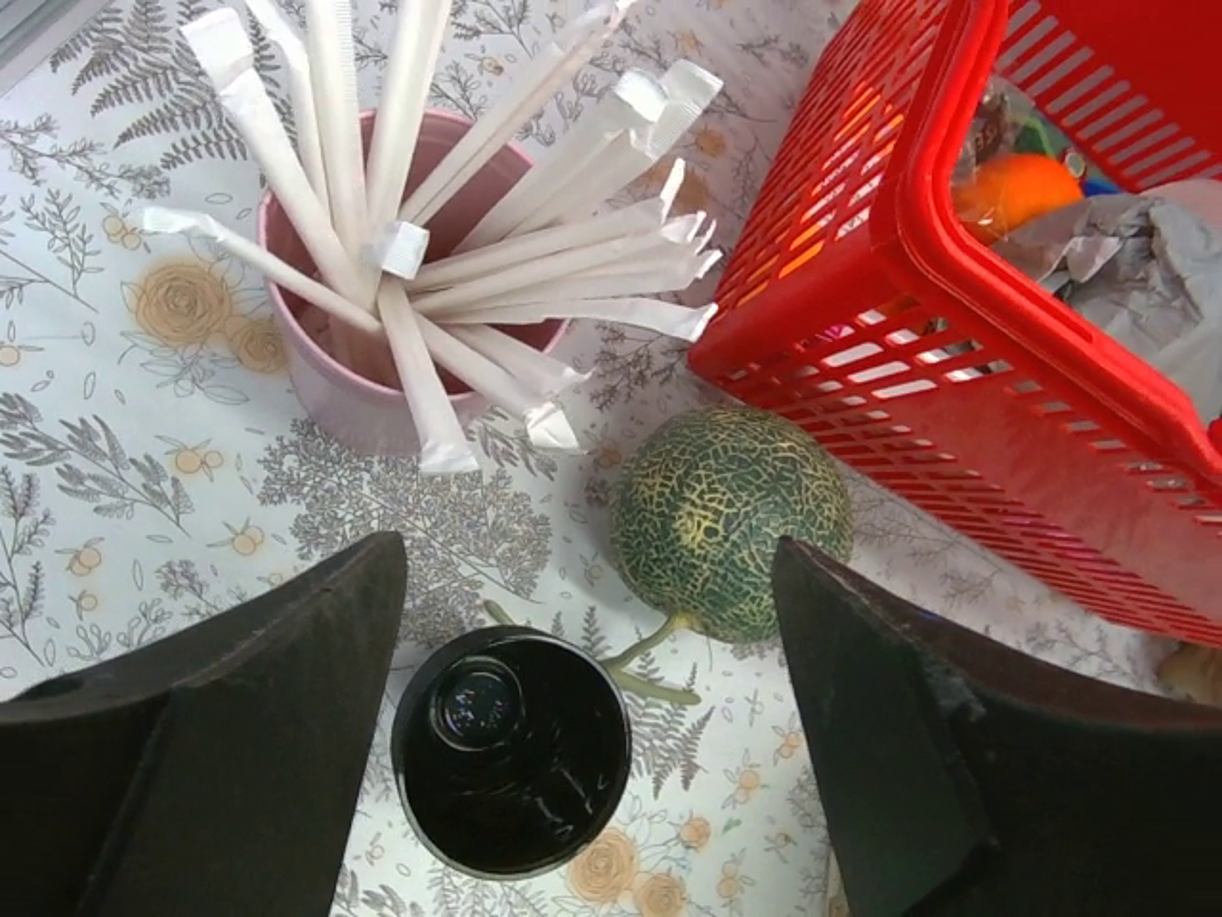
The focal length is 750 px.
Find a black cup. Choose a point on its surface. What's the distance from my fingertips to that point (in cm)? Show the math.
Where the fingertips would meet: pixel (589, 556), depth ≈ 14.9 cm
Black cup: pixel (510, 740), depth ≈ 34.3 cm
Ahead = object depth - fingertip depth = 34.3 - 14.9 = 19.4 cm
Right of the fingertips ≈ -3.8 cm
Down from the fingertips ≈ 10.8 cm
Total distance = sqrt(ahead^2 + right^2 + down^2) = sqrt(19.4^2 + (-3.8)^2 + 10.8^2) = 22.5 cm
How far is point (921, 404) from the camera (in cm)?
32.9
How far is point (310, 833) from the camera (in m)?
0.101
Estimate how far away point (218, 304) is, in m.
0.369
